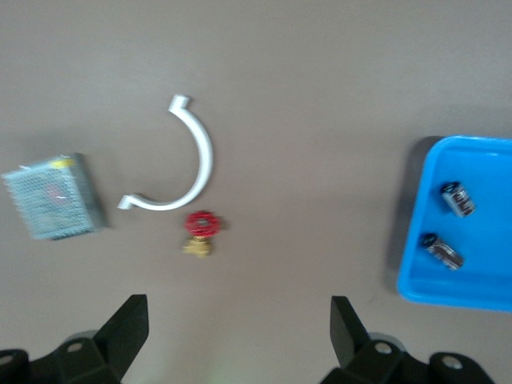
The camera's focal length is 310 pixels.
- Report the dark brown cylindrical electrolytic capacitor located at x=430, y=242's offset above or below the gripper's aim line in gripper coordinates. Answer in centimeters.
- Down 3.6 centimeters
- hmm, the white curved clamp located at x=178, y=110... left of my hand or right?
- Left
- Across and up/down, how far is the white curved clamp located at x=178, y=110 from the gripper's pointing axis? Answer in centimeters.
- Left 10.3 centimeters; up 15.8 centimeters
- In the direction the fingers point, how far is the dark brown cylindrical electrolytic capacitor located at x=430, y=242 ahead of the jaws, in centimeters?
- 30.4 centimeters
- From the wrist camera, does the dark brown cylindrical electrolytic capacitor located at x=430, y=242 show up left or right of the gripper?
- Right
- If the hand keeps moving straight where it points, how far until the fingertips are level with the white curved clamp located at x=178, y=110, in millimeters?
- 288 millimeters
